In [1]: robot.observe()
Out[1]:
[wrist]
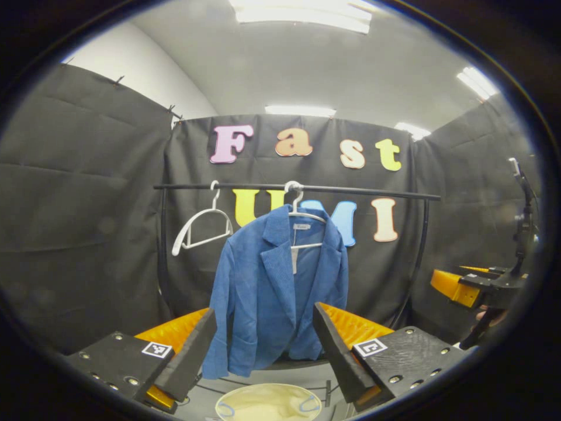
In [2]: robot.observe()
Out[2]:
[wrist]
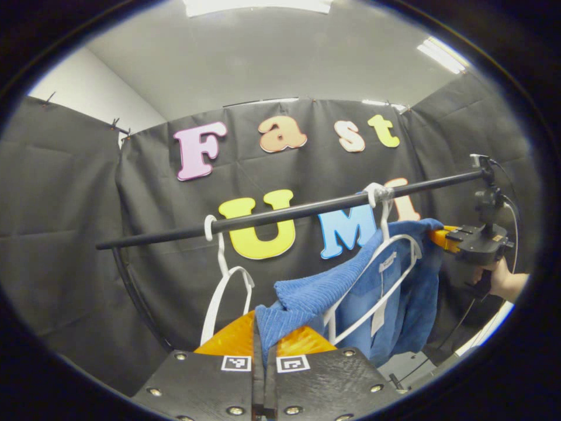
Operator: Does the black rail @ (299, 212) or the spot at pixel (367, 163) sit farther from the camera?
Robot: The spot at pixel (367, 163).
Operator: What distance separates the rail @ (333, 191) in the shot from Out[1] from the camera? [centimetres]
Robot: 54.1 cm.
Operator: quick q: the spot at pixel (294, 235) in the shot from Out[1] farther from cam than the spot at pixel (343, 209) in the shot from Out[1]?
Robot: No.
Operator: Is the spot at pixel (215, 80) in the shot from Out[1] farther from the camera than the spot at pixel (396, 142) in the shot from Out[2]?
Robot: Yes.
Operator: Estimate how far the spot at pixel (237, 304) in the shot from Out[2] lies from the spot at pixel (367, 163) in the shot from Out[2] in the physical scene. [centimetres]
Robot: 114.2 cm.
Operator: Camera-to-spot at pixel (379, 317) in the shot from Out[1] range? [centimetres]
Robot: 103.7 cm.
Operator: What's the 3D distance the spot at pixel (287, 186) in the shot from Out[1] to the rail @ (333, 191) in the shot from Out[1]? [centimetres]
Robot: 13.8 cm.
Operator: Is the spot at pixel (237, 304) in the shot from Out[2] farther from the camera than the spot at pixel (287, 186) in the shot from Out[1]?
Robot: Yes.
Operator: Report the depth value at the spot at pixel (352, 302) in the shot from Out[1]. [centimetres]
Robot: 104.1 cm.
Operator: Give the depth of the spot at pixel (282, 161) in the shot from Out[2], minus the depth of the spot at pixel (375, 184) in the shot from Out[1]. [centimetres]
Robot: -32.2 cm.
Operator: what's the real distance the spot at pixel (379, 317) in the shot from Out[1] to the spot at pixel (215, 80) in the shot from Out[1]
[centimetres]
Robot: 378.2 cm.
